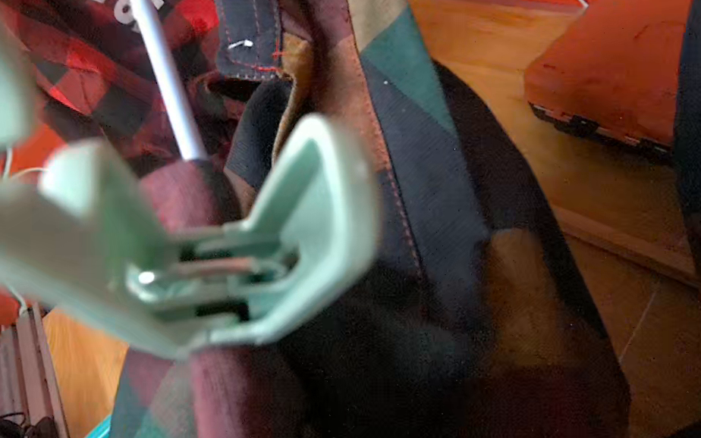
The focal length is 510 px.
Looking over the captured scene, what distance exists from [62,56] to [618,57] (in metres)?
0.473

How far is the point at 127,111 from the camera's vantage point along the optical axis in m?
0.407

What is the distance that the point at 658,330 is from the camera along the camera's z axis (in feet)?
1.283

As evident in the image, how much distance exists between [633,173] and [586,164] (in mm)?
37

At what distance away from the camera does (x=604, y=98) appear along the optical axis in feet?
1.494

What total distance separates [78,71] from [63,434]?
0.381 m

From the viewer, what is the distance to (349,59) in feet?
0.435

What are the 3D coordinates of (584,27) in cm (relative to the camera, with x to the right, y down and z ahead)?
(21.8, -17.3, 50.8)

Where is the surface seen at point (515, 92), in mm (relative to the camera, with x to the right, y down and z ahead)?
(175, -131, 577)

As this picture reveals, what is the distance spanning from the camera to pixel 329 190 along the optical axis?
0.077m

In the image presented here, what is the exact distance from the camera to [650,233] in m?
0.432

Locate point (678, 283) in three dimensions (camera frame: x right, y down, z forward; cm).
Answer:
(22.7, 4.0, 40.3)

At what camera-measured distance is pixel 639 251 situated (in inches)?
16.48

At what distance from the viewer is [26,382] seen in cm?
62.1

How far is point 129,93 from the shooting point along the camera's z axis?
40.5 centimetres
